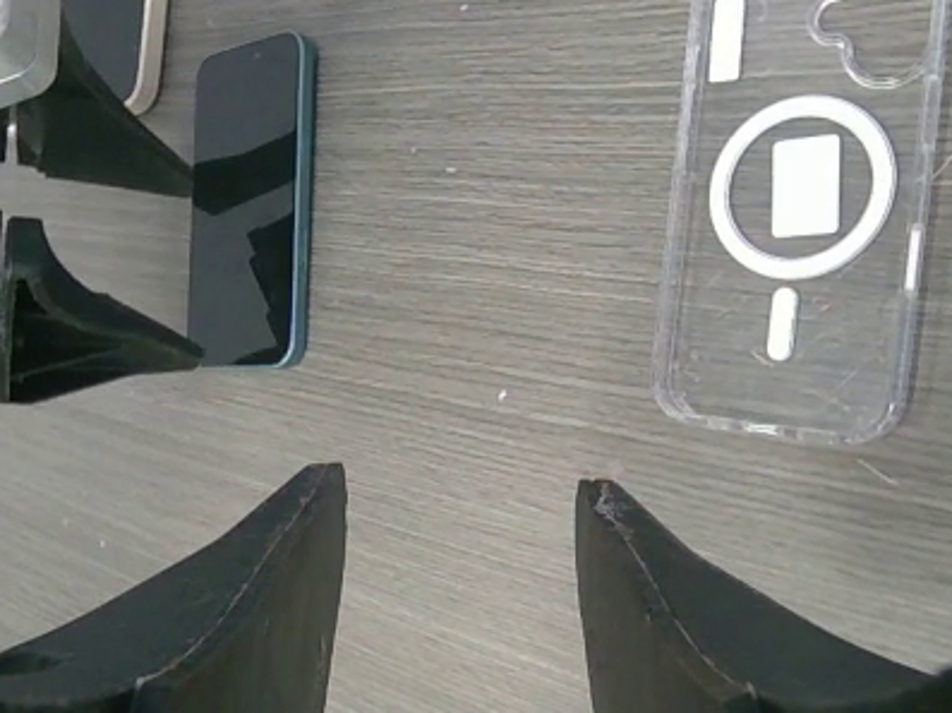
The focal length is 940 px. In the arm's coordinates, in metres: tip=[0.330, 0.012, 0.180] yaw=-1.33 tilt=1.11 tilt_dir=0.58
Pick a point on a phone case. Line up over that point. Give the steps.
Phone case: pixel (787, 320)
Spot straight below the gripper: (768, 504)
Gap right in the picture ~ 0.009 m
Gap up in the picture ~ 0.055 m
Picture right, in the arm's axes = (cos(yaw), sin(yaw)) = (cos(-1.33), sin(-1.33)) = (0.238, -0.971)
Picture up, in the arm's axes = (-sin(yaw), cos(yaw)) = (0.971, 0.238)
Move = gap right * picture right + gap up * picture up = 0.009 * (0.238, -0.971) + 0.055 * (0.971, 0.238) = (0.056, 0.004) m
Goal = tip + move = (0.330, 0.012) + (0.056, 0.004) = (0.386, 0.016) m
Distance to move = sqrt(0.056**2 + 0.004**2) = 0.056 m
Lined up already (within 0.02 m)? 0.056 >= 0.02, so no
